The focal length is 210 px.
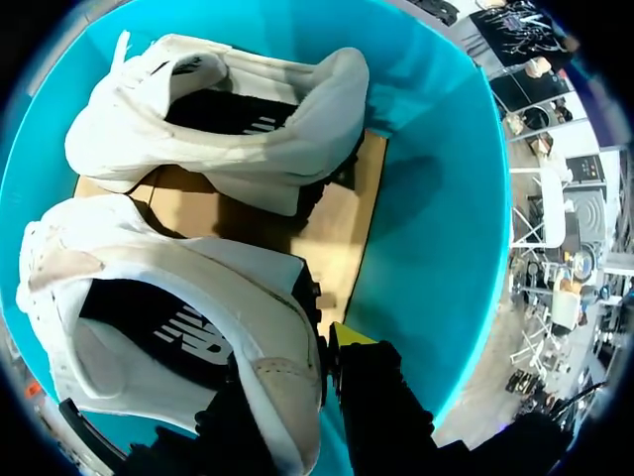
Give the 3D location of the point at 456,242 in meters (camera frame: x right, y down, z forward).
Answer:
(0.074, 0.000, 0.092)

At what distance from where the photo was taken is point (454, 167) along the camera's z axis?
0.101 metres

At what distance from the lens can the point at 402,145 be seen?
167 millimetres

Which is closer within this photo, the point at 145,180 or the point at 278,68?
the point at 278,68

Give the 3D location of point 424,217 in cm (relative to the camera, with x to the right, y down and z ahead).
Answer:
(7.1, -1.6, 12.3)

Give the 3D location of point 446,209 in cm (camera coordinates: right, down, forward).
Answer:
(7.7, -1.9, 10.4)

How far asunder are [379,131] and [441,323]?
0.621 ft

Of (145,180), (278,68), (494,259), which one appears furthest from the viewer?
(145,180)

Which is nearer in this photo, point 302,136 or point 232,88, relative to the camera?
point 302,136

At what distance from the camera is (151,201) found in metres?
0.148

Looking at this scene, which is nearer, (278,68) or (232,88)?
(278,68)

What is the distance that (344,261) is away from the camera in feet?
0.620

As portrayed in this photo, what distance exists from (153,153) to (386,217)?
6.88 inches

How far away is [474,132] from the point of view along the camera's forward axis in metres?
0.083

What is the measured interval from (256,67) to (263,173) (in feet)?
0.229

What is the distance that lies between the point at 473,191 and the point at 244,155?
117 mm

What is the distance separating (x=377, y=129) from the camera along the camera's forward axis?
7.41 inches

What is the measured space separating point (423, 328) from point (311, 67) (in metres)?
0.156

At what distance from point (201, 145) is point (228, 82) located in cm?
7.3

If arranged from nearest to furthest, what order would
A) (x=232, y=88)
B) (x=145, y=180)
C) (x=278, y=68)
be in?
(x=278, y=68), (x=232, y=88), (x=145, y=180)

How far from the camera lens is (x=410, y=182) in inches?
5.71

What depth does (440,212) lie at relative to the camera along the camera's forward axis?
10.9 centimetres

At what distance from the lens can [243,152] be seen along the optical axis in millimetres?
86
